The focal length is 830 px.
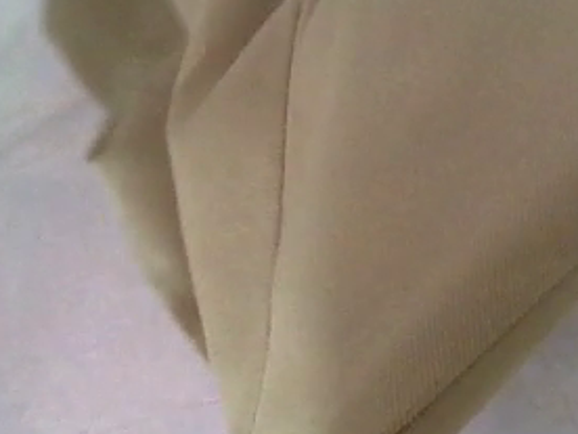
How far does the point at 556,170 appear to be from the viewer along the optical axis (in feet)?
0.493

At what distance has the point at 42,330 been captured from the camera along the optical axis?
34.7 centimetres

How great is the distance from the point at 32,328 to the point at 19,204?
2.29 inches

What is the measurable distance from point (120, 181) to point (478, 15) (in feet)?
0.607

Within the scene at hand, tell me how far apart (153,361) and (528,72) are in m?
0.189

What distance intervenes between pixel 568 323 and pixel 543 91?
7.8cm

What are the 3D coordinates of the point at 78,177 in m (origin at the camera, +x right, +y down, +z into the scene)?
(-0.088, -0.016, 0.352)

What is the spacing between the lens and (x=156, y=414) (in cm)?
29.8

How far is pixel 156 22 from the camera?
311 mm

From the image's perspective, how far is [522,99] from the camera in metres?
0.161

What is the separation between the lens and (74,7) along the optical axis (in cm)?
32.6

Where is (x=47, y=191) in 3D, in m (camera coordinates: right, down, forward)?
(-0.105, -0.011, 0.363)

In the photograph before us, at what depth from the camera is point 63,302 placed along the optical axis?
0.342 metres

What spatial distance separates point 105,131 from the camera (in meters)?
0.337

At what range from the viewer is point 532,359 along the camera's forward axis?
8.56 inches

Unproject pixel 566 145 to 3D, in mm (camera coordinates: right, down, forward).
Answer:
(53, -13, 154)
